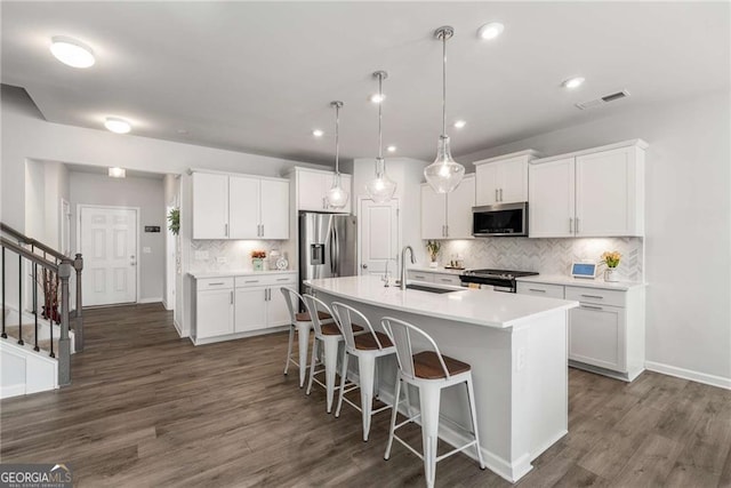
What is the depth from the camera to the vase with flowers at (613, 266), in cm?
362.0
